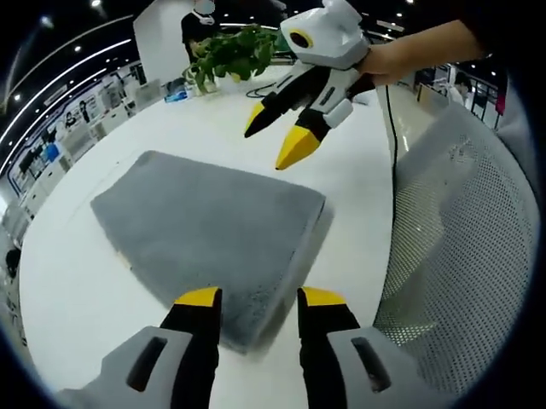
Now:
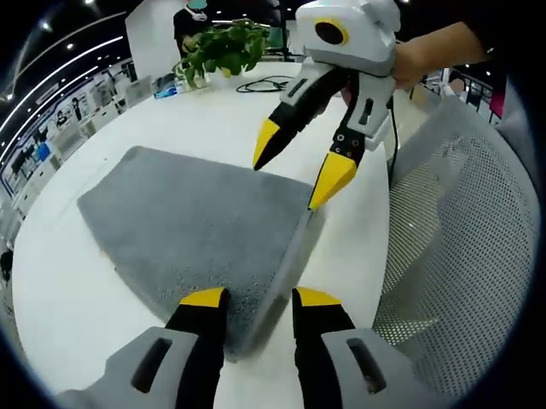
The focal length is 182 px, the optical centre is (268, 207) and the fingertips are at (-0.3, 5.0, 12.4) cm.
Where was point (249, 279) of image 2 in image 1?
[258, 278]
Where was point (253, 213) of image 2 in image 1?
[262, 217]
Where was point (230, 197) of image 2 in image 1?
[243, 202]
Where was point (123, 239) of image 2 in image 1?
[137, 240]
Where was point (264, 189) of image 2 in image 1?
[273, 194]
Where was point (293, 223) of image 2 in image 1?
[301, 227]
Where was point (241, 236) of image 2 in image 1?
[251, 238]
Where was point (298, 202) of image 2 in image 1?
[306, 207]
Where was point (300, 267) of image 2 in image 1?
[307, 267]
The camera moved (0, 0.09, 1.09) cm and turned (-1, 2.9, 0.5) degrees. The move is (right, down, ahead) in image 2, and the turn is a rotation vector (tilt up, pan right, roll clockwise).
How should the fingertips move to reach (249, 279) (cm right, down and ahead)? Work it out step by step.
Same point in image 1: (258, 278)
Lens distortion: small
Corrected for the turn = (258, 278) rotated by (1, -2.9, -0.5) degrees = (249, 275)
Disparity in y = 275 - 279 = -4 px, too small to triangulate
Depth ≈ 13.3 cm
Right of the camera ≈ -1.5 cm
Down from the camera ≈ 5.6 cm
Offset = (right, down, depth) - fingertips = (-1.5, 5.6, 13.3) - (-0.3, 5.0, 12.4) = (-1.2, 0.6, 0.9) cm
Between the fingers? maybe
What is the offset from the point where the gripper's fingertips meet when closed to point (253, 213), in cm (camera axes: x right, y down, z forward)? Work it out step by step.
Same point in image 1: (262, 217)
Lens distortion: small
Corrected for the turn = (262, 217) rotated by (1, -2.9, -0.5) degrees = (253, 214)
Disparity in y = 214 - 213 = 1 px, too small to triangulate
Depth ≈ 17.4 cm
Right of the camera = (x - centre x) × depth / focal length = (253 - 268) × 17.4 / 182 = -1.4 cm
Down from the camera = (y - centre y) × depth / focal length = (213 - 207) × 17.4 / 182 = 0.6 cm
Offset = (right, down, depth) - fingertips = (-1.4, 0.6, 17.4) - (-0.3, 5.0, 12.4) = (-1.1, -4.4, 5.0) cm
Between the fingers? no
